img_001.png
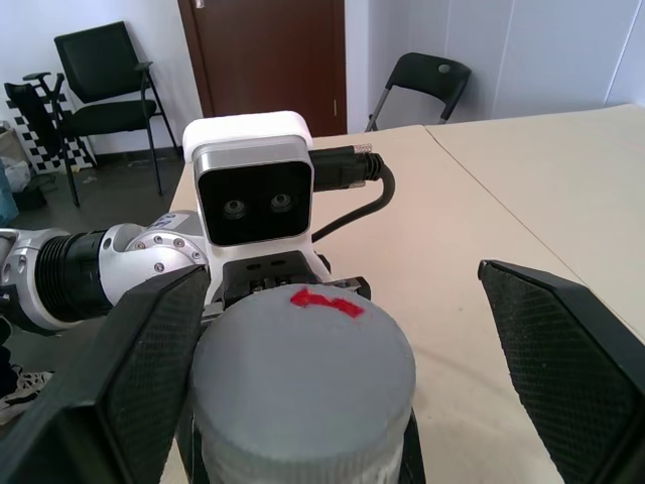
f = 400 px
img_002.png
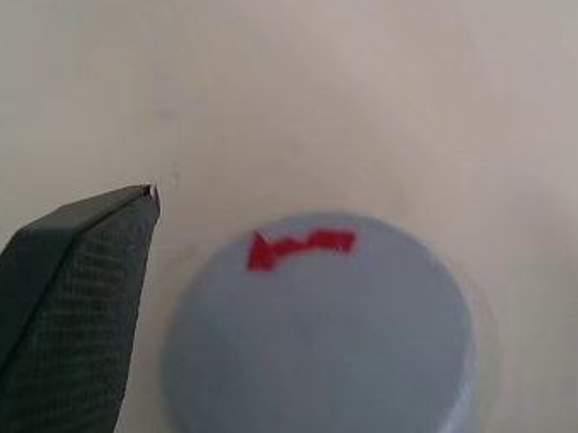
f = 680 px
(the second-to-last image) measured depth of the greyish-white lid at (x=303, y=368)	0.078 m.
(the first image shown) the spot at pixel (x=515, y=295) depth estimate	0.087 m.
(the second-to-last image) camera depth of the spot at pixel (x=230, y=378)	0.078 m.
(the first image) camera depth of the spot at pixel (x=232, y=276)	0.158 m.
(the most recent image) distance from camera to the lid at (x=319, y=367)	0.103 m.
